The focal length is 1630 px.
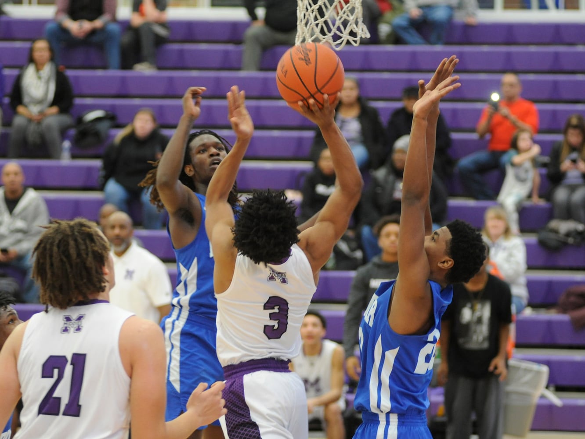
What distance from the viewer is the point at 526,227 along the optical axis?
1765 centimetres

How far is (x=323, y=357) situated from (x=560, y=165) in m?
5.28

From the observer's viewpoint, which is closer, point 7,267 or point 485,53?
point 7,267

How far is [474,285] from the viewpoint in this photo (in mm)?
11848

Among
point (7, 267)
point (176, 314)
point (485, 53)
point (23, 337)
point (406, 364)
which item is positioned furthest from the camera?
point (485, 53)

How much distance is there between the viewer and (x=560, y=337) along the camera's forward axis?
15343 mm

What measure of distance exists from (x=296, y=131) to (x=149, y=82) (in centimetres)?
229

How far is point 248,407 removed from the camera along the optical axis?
6290 millimetres

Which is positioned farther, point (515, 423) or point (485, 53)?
point (485, 53)

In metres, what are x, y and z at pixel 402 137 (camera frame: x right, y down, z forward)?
(1.11, -0.82, 16.28)

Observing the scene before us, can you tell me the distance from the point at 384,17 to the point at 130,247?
10.1 m

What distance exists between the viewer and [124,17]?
2454 cm

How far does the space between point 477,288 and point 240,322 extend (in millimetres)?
5695

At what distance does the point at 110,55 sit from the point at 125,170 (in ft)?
14.7

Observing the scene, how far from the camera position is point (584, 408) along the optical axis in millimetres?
14004

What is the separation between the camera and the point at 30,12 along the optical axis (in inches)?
992

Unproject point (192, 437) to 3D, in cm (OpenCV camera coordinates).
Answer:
(-47, 102, 762)

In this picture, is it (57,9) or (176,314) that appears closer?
(176,314)

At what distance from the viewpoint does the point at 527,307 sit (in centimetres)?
1619

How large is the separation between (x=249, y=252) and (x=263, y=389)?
544 mm

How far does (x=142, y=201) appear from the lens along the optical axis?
56.4 ft

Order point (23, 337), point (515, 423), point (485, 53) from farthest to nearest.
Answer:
point (485, 53) → point (515, 423) → point (23, 337)

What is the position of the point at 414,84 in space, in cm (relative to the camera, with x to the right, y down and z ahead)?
(151, -168, 2022)
